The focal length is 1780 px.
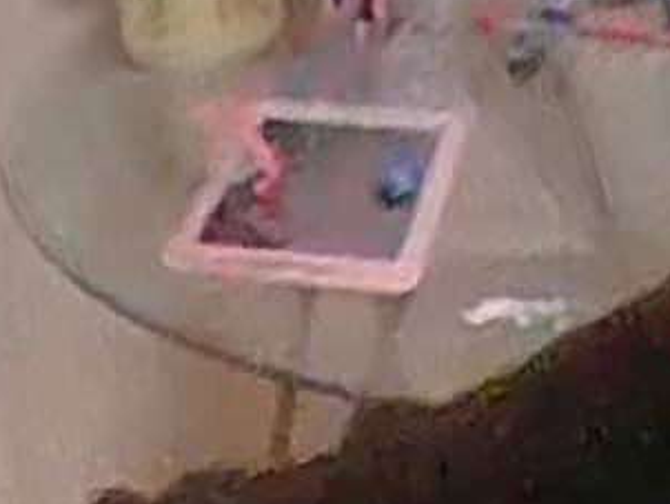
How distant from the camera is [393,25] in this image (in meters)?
1.193

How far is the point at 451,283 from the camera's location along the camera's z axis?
1.005 m

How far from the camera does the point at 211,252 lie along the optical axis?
95.1 cm

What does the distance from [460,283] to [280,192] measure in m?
0.120

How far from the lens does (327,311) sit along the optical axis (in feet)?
3.176

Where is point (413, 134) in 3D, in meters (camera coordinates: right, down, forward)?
(0.048, -0.072, 1.098)

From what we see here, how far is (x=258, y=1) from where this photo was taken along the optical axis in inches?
46.25

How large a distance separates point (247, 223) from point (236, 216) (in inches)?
0.40

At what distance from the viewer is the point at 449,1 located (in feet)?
4.049

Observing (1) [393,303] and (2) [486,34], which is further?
(2) [486,34]

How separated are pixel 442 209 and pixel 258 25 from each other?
245 mm

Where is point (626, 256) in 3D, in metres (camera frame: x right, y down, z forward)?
(0.172, 0.002, 1.077)

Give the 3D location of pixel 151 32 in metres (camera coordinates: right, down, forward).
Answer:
(-0.115, -0.139, 1.117)

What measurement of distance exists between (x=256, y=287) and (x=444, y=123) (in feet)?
0.612

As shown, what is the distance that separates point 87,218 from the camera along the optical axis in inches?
52.52

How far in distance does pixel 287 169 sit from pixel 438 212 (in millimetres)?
96

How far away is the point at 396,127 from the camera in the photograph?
109.5cm

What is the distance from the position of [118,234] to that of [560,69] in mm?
366

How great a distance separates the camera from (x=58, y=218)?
1324 mm
